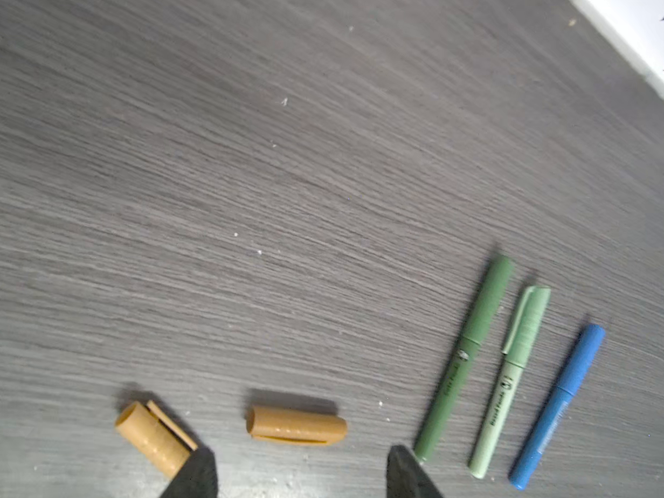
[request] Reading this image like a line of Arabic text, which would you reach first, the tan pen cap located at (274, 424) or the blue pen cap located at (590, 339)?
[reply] The blue pen cap.
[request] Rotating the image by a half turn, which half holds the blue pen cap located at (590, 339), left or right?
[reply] Left.
